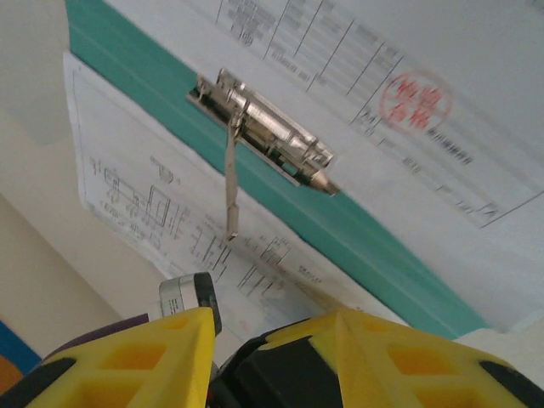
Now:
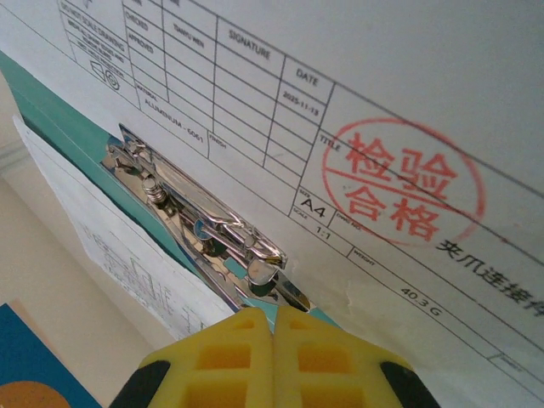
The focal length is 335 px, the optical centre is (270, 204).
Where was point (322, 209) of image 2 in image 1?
moved
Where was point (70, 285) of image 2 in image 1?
[21, 249]
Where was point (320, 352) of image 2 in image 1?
moved
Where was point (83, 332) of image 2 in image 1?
[37, 298]
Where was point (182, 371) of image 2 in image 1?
on the gripper
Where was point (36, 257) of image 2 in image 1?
out of view
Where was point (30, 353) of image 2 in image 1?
out of view
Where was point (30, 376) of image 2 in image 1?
out of view
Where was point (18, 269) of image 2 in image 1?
out of view
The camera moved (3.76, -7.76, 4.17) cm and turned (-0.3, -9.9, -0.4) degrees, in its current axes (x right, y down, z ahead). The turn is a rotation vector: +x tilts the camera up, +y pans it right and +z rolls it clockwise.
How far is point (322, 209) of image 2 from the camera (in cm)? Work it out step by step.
In image 1: it moved, so can't triangulate
Depth ≈ 7.3 cm
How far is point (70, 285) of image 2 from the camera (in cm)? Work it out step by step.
In image 1: (21, 249)
Lens distortion: small
Without the rotation = (21, 249) rotated by (0.3, 9.9, 0.4) degrees = (101, 241)
Disparity in y = 241 - 285 = -44 px
Pixels from centre = 241 - 204 = 37 px
Depth = (focal length * move down - pixels from centre * move ahead) / disparity = (335 * (-7.76) - 37 * 4.17) / (-44) = (-2599.6 - 154.29) / (-44) = -2753.89 / (-44) = 62.6 cm
